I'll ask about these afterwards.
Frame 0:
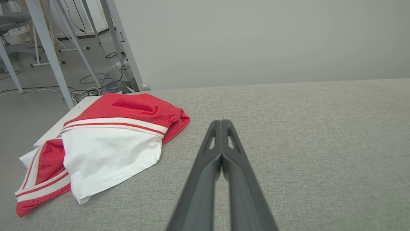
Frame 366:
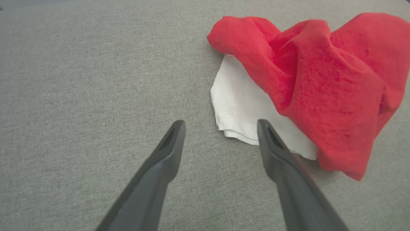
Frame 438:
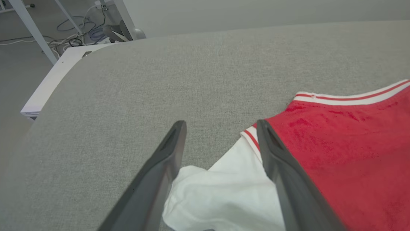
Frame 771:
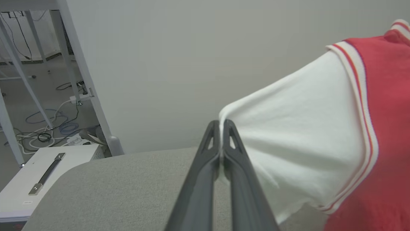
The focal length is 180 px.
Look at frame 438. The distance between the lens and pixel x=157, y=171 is 0.074 meters.
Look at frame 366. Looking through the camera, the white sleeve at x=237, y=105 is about 0.205 meters away.
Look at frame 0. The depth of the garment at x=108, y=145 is 0.272 meters.
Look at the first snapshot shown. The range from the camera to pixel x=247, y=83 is 0.703 meters.
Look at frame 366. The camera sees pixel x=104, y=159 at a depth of 0.174 meters.
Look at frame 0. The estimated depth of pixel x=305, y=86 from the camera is 0.429 meters.
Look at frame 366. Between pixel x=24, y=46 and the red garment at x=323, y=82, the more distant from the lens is pixel x=24, y=46.
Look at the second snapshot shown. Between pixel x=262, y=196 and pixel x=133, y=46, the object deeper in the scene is pixel x=133, y=46.
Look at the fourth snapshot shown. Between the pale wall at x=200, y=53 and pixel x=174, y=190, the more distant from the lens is the pale wall at x=200, y=53.
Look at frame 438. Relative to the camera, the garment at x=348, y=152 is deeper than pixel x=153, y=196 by 0.103 meters.
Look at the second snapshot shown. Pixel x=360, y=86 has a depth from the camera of 0.119 meters.
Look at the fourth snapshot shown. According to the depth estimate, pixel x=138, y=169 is 0.455 meters from the camera.
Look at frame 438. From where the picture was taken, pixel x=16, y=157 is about 0.256 meters away.
